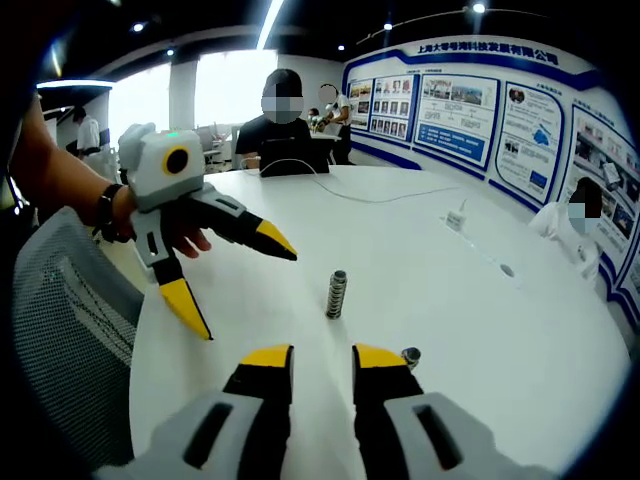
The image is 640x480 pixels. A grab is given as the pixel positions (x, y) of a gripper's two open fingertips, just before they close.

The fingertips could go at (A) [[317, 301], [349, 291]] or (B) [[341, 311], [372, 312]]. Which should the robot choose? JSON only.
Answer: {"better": "A", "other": "finger_hits_object"}

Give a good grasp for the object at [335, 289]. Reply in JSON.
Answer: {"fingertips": [[323, 306], [346, 290]]}

